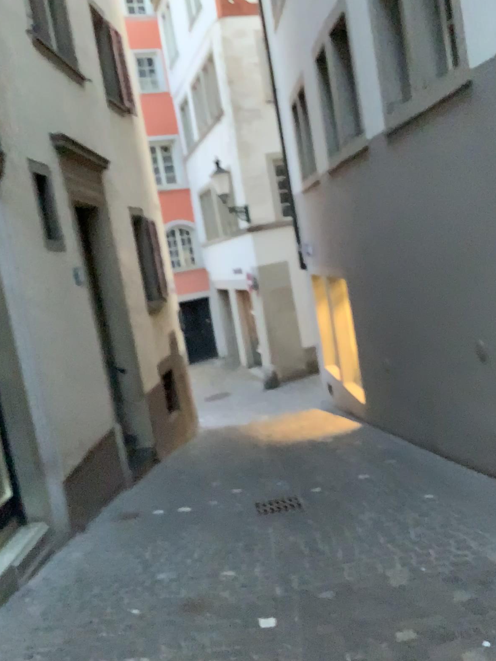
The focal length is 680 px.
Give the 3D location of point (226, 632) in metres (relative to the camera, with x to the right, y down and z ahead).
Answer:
(-0.10, 1.43, 3.23)

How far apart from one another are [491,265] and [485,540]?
1.78m

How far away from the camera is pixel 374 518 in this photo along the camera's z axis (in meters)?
4.61

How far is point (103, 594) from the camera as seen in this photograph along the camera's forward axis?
394cm

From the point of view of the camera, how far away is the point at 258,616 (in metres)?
3.36

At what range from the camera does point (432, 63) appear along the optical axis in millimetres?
4830

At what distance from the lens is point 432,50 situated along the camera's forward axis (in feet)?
15.8

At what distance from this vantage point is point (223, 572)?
4.07 m

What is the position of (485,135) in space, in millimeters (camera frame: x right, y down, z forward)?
(1503, -1230, 4300)

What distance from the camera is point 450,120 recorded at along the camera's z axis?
4707 millimetres

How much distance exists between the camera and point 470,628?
112 inches

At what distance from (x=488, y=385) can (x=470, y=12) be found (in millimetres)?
2477

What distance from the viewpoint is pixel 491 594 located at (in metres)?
3.14

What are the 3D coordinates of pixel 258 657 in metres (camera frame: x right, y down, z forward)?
(0.04, 1.41, 2.92)
